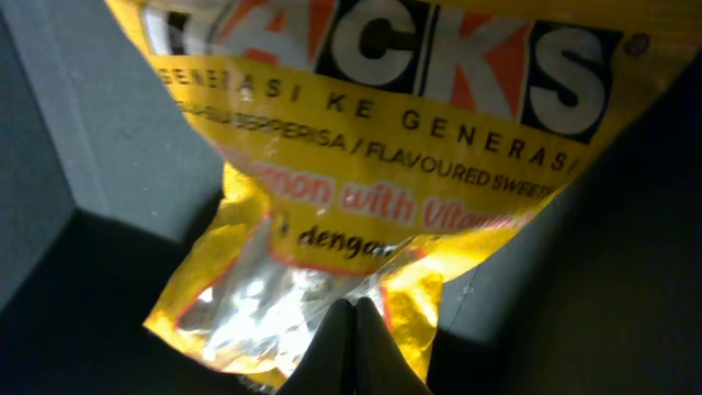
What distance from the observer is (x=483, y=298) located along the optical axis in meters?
0.121

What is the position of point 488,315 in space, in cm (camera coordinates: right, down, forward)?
(4.9, 4.2, 12.4)

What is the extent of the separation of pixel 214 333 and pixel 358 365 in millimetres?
63

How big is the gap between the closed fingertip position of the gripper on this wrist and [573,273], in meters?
0.069

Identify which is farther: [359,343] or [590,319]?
[590,319]

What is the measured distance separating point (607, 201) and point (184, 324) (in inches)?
5.04

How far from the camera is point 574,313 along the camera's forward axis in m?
0.111

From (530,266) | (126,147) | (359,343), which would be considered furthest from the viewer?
(126,147)

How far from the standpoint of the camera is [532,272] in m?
0.110

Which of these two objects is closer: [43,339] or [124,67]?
[124,67]

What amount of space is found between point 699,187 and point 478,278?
59 millimetres

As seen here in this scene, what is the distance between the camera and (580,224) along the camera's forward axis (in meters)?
0.097

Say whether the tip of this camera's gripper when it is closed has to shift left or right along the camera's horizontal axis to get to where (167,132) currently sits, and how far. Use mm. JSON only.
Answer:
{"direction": "left", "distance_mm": 63}

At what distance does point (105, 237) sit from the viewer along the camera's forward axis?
16.6 centimetres

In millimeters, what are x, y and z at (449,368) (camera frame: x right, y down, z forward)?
(41, 69, 143)

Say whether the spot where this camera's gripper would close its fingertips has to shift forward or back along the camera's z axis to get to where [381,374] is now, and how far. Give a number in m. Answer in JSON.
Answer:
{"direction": "back", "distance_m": 0.036}

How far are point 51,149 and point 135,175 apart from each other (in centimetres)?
3.9

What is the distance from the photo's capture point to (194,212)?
0.142 m

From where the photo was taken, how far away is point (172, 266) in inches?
6.50

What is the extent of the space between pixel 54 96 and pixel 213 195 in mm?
69

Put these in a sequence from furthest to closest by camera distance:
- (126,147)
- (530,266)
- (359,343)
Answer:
(126,147)
(530,266)
(359,343)

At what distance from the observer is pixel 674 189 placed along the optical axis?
3.30 inches

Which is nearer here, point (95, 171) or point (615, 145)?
point (615, 145)

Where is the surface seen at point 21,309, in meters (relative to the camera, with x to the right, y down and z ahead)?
(-0.134, 0.047, 0.144)

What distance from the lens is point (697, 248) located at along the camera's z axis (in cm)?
8.8

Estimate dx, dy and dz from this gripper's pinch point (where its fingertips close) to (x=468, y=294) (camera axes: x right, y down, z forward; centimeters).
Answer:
(4.2, -0.1, 2.7)

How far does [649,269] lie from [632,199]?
0.074 ft
